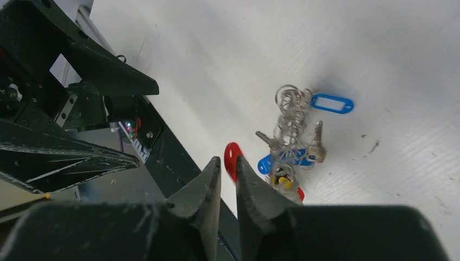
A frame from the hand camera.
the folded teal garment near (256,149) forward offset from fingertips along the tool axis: no folded teal garment visible
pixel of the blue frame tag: (332,104)
